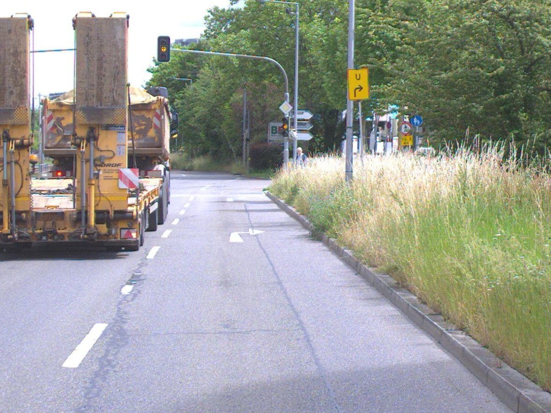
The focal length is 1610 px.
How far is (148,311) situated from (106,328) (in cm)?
166

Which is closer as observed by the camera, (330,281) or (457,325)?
(457,325)

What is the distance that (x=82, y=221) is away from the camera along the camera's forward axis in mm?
22769

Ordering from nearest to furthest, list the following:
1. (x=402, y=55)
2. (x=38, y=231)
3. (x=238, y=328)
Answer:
(x=238, y=328)
(x=38, y=231)
(x=402, y=55)

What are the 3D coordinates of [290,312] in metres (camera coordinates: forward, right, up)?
(15.59, 0.14, -1.02)

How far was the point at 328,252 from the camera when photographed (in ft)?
80.6

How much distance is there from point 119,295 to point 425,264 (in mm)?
3724

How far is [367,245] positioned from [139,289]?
14.5 feet

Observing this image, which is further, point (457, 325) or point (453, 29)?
point (453, 29)

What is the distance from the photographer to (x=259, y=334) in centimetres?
1363

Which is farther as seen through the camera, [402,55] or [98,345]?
[402,55]

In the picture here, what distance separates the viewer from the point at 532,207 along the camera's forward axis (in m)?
16.5

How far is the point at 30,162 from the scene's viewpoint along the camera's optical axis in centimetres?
2261

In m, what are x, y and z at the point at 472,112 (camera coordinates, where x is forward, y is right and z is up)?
(32.46, 3.99, 1.89)

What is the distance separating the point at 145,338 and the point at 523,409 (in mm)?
4797

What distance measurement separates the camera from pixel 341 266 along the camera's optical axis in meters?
21.5

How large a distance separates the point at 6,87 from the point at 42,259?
2.61 metres

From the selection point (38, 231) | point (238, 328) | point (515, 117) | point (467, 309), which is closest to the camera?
point (467, 309)

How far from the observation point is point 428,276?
14.7 m

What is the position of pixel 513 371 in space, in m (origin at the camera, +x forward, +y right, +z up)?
(10.33, 1.52, -1.06)

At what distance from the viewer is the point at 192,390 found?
34.3 feet

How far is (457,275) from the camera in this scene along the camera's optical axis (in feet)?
44.1

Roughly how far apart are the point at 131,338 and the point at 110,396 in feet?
11.0
